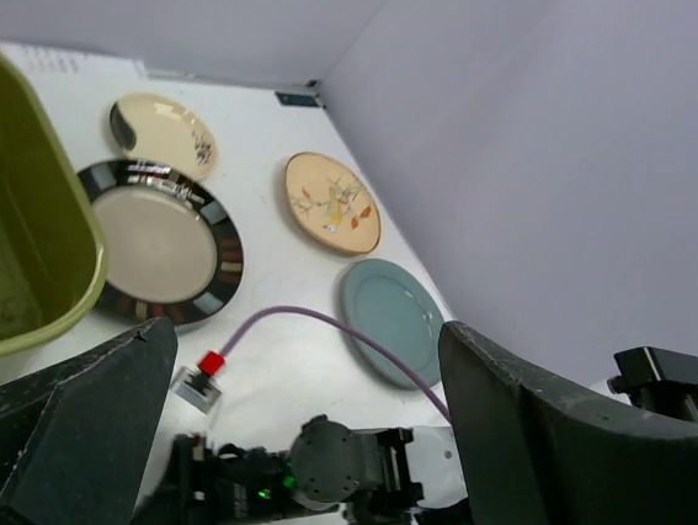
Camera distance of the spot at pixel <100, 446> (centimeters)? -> about 9.8 cm
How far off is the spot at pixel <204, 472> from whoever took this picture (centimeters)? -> about 37.0 cm
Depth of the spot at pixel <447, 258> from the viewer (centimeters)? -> about 94.0 cm
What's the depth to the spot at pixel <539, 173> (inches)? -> about 31.9 in
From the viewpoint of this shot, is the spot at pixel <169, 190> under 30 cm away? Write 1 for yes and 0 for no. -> 0
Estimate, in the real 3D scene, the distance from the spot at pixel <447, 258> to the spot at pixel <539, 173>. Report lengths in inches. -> about 8.9 in
